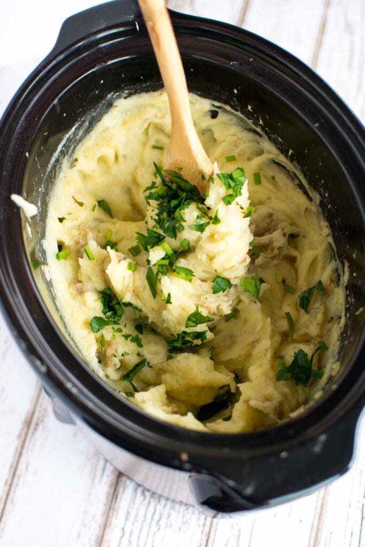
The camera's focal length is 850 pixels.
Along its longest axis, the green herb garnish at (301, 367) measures 38 mm.
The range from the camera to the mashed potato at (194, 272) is 548 mm.
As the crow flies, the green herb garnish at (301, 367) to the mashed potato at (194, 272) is 91 mm.
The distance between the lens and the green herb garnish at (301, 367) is 538 mm.
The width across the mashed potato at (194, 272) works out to 185 mm.
